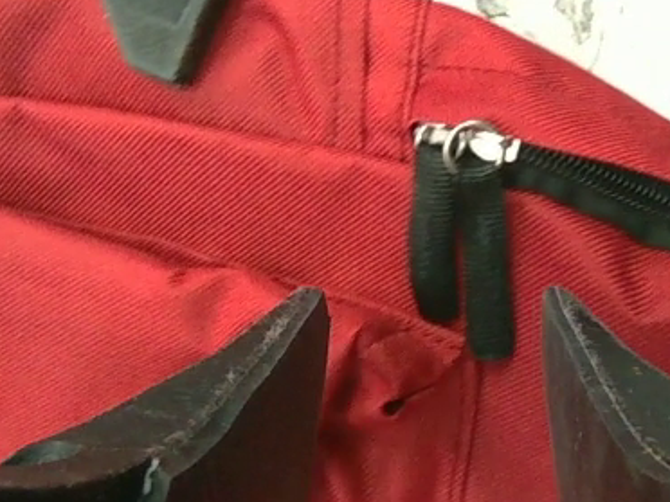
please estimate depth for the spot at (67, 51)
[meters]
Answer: Around 0.199 m.
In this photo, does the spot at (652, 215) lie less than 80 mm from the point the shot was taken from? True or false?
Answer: False.
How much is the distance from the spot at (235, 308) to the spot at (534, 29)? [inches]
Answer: Around 9.0 in.
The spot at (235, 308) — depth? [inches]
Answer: Around 7.8 in.
